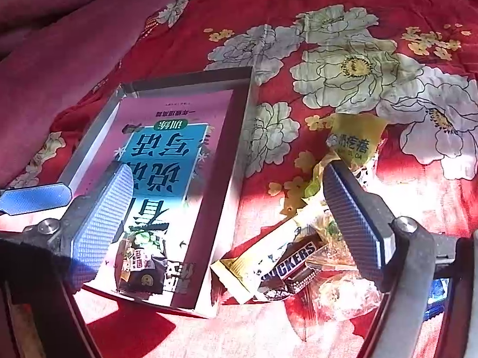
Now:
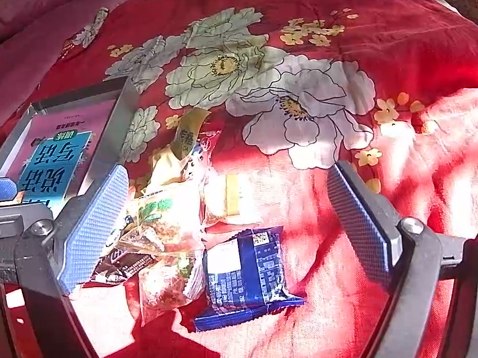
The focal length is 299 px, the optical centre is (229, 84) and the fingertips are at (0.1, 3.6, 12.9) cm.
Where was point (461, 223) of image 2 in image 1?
out of view
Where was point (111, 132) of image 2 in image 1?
[246, 129]
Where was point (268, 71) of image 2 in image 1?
[412, 81]
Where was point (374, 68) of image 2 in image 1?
out of view
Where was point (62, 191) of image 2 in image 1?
[181, 192]
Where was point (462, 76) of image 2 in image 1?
out of view
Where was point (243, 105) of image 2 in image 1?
[394, 112]
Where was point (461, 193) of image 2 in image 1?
out of view
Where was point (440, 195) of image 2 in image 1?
out of view
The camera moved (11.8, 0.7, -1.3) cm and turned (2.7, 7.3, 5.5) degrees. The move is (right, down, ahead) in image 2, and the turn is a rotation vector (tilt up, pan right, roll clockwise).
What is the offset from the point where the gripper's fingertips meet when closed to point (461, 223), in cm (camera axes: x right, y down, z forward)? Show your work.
In image 1: out of view, so can't triangulate
Depth by eye ≈ 13.4 cm
Right of the camera ≈ 15.1 cm
Down from the camera ≈ 9.1 cm
Offset = (right, down, depth) - fingertips = (15.1, 9.1, 13.4) - (0.1, 3.6, 12.9) = (15.0, 5.5, 0.5) cm
Between the fingers? no
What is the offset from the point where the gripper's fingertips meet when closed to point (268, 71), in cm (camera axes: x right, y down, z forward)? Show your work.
In image 1: (412, 81)
Lens distortion: too large to triangulate
Depth by eye ≈ 31.4 cm
Right of the camera = (x - centre x) × depth / focal length = (268 - 229) × 31.4 / 299 = 4.1 cm
Down from the camera = (y - centre y) × depth / focal length = (71 - 84) × 31.4 / 299 = -1.4 cm
Offset = (right, down, depth) - fingertips = (4.1, -1.4, 31.4) - (0.1, 3.6, 12.9) = (4.0, -5.0, 18.5) cm
Between the fingers? no
